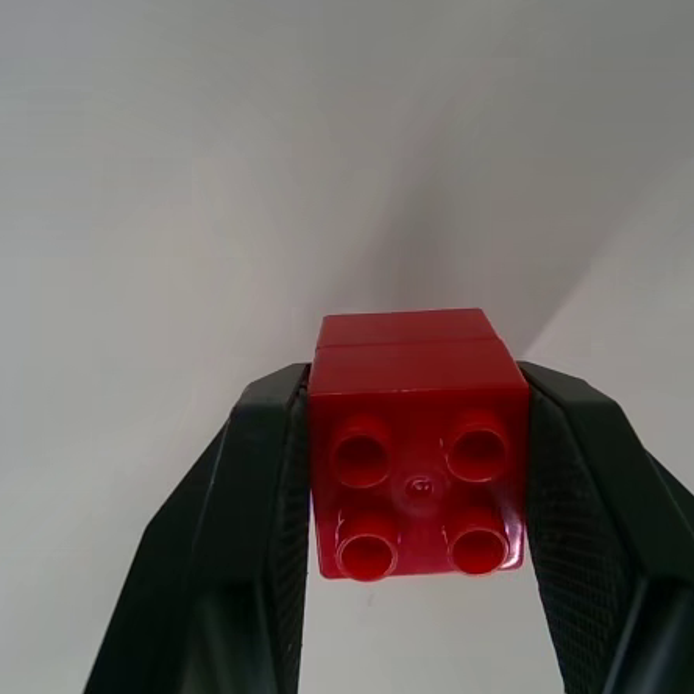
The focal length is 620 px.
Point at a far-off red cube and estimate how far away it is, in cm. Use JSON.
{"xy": [417, 393], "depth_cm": 8.1}
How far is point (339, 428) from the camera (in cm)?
8.2
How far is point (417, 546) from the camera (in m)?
0.088
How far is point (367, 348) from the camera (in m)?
0.097
